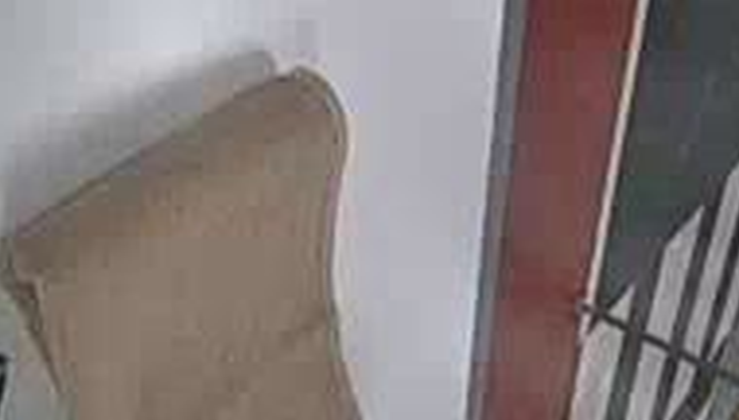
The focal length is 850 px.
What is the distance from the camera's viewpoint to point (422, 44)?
1.708 feet

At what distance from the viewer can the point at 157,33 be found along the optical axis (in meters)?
0.357

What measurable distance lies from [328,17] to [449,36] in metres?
0.124

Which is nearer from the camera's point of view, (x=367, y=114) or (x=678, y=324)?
(x=367, y=114)

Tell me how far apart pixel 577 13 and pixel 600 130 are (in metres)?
0.649

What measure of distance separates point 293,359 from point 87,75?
0.221 meters

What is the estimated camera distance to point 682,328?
540.4 cm

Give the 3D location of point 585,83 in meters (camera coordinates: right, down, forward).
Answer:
(0.736, -0.436, 2.876)

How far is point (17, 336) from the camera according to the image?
1.182ft

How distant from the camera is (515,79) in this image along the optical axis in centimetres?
246.8

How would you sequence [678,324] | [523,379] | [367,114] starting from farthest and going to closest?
[678,324] → [523,379] → [367,114]

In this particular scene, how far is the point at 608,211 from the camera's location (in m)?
3.553

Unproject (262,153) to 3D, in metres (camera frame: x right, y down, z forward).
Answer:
(-0.053, -0.028, 0.412)

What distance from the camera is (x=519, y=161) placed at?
8.831 feet

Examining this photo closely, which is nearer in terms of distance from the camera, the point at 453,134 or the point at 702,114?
the point at 453,134

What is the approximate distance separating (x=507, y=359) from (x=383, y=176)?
281.3 centimetres

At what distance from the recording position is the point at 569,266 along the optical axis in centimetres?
341.2

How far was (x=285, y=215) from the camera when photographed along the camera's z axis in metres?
0.441

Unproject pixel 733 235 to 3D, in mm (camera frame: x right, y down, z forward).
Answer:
(2425, 159, 5719)

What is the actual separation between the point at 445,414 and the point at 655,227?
3.670 meters

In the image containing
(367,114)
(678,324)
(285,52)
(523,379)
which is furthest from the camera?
(678,324)

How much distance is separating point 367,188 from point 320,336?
3.81 inches
